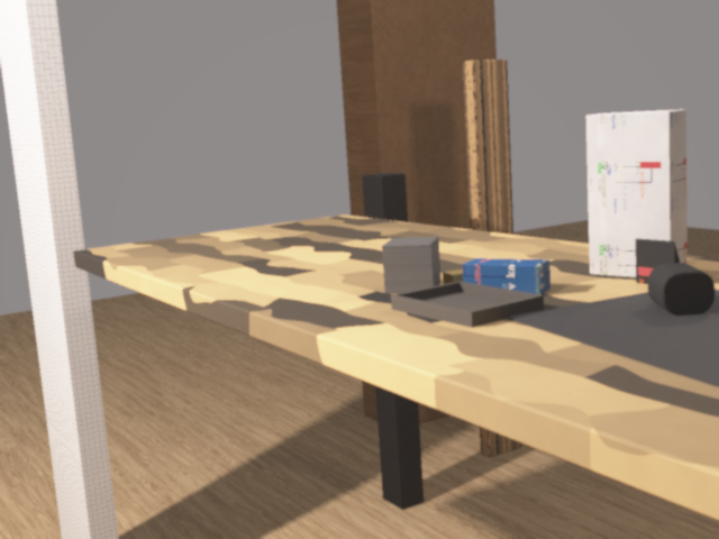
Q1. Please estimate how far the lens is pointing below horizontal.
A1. 10 degrees

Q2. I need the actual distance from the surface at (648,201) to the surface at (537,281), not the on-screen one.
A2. 6.2 inches

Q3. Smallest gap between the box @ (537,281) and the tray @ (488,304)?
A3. 0.3 inches

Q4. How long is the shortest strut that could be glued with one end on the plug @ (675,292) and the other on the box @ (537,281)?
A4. 4.5 inches

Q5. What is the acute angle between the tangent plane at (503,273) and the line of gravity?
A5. 0 degrees

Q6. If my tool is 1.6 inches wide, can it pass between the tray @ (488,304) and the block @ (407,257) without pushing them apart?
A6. No

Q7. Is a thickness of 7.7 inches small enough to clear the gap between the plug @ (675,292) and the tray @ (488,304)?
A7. No

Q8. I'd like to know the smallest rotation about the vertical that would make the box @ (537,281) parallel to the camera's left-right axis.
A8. 28 degrees

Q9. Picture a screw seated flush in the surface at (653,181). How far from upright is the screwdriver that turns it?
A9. 90 degrees

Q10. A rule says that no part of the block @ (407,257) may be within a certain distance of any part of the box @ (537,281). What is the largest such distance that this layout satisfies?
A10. 1.3 inches

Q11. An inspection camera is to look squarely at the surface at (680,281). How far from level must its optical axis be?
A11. 0 degrees

